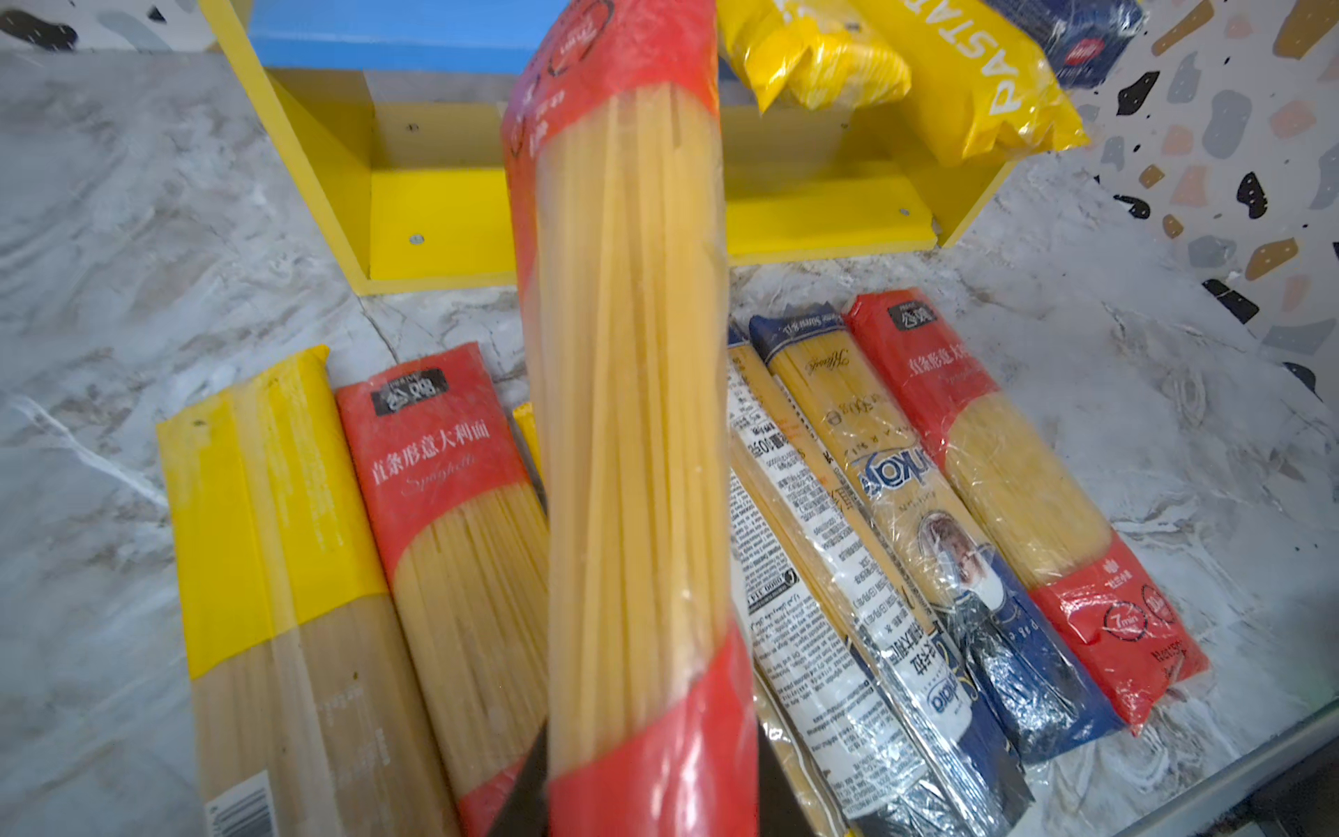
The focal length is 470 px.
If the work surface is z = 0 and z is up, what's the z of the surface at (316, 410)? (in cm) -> 2.9 cm.
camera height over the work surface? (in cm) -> 26.7 cm.
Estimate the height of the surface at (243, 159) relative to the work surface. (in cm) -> 0.0 cm.
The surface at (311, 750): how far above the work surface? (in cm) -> 2.9 cm.
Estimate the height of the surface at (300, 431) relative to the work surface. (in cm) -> 3.0 cm.
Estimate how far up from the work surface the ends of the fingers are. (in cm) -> 16.1 cm.
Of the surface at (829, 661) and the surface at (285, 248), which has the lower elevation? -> The surface at (285, 248).
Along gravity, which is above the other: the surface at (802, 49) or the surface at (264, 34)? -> The surface at (802, 49).
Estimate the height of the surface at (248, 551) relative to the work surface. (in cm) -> 2.9 cm.
